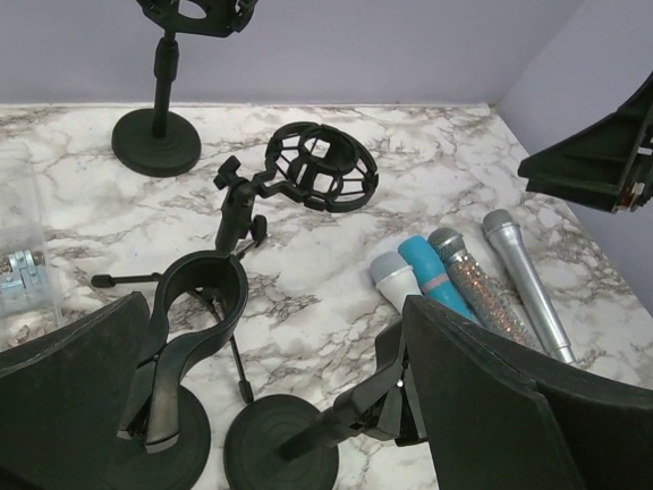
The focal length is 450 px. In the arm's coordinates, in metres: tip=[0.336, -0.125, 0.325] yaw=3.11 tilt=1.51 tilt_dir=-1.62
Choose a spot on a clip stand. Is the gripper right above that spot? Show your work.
Clip stand: pixel (195, 305)
Spot straight below the gripper: (181, 469)
Gap right in the image ≈ -0.009 m (as if seen from straight overhead; perspective puts the point's pixel right of the landing spot)
Gap up in the image ≈ 0.160 m
Image right, in the arm's axes = (cos(yaw), sin(yaw)) = (cos(3.11), sin(3.11)) = (-1.000, 0.032)
Image up, in the arm's axes = (-sin(yaw), cos(yaw)) = (-0.032, -1.000)
Move = gap right × image right + gap up × image up = -0.009 × (-1.000, 0.032) + 0.160 × (-0.032, -1.000) = (0.004, -0.160) m
Target = tip + move = (0.336, -0.125) + (0.004, -0.160) = (0.340, -0.285) m
Distance to move = √(0.004² + (-0.160)²) = 0.160 m
Lined up (within 0.02 m)? 0.160 ≥ 0.02, so no
